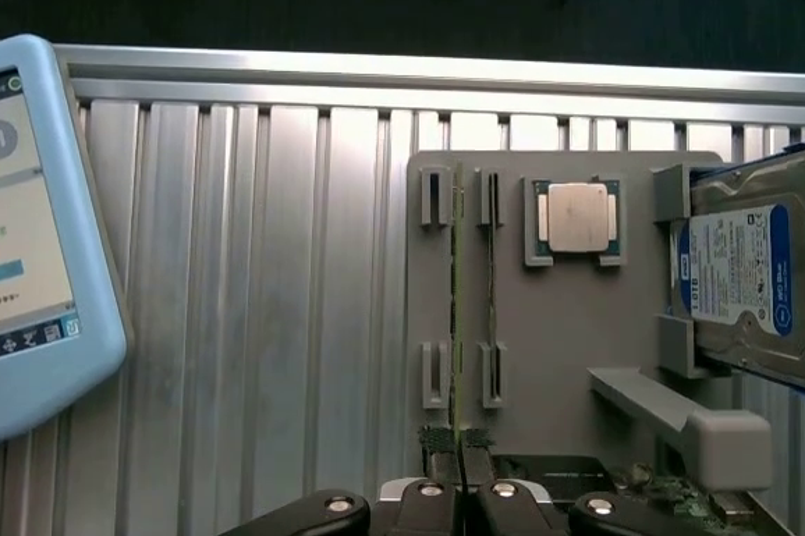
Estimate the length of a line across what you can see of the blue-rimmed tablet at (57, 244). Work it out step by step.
True span ≈ 20.7 cm
Endpoints: (57, 61), (57, 412)
Span in the image = 412 - 61 = 351 px
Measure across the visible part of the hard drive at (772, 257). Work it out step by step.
True span ≈ 10.2 cm
Endpoints: (772, 158), (772, 379)
Span in the image = 379 - 158 = 221 px
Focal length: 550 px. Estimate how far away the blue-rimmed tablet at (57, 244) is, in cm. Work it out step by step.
Depth = focal length × true span / span in the image = 550 × 20.7 / 351 = 32.4 cm
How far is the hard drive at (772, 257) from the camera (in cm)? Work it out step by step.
Depth = focal length × true span / span in the image = 550 × 10.2 / 221 = 25.4 cm
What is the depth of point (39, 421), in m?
0.311
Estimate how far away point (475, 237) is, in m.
0.352
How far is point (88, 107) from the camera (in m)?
0.364
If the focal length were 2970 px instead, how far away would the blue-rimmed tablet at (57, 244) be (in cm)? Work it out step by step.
Depth = focal length × true span / span in the image = 2970 × 20.7 / 351 = 175.2 cm
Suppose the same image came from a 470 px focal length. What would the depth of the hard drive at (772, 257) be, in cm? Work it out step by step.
Depth = focal length × true span / span in the image = 470 × 10.2 / 221 = 21.7 cm
